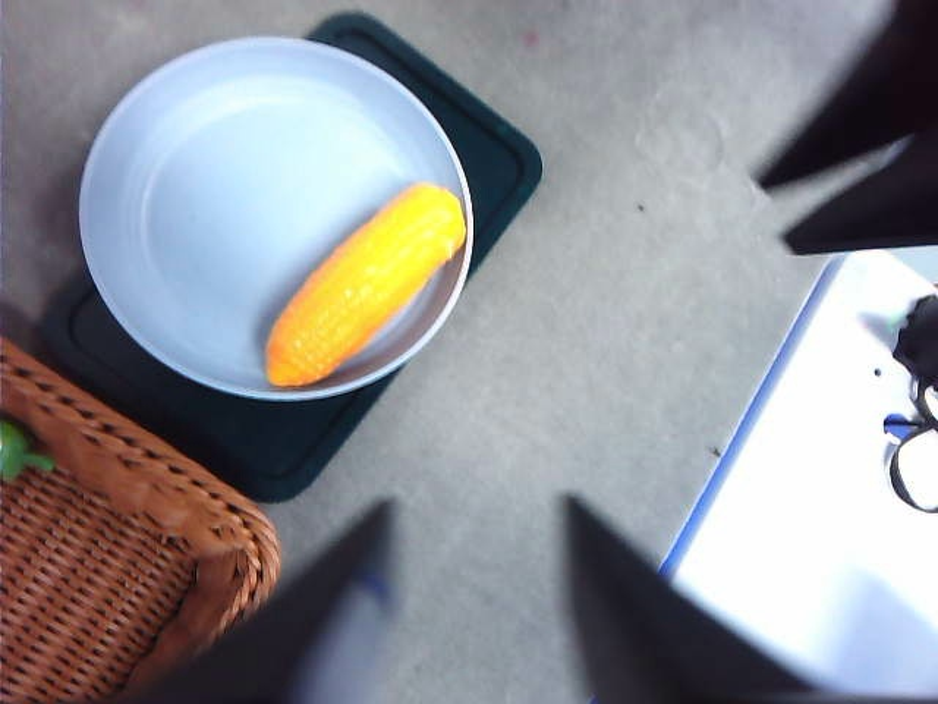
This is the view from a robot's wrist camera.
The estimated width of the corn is 45 mm.
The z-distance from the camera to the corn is 345 mm.
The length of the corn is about 141 mm.
